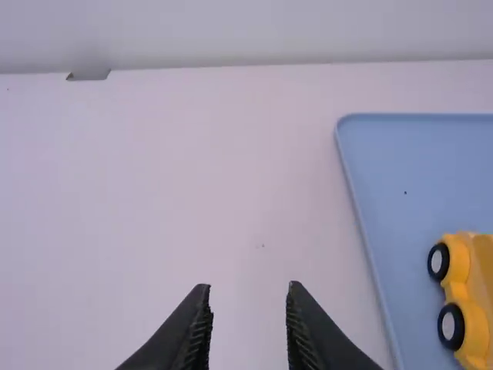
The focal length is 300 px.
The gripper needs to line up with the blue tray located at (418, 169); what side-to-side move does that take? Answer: right by 0.18 meters
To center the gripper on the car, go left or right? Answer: right
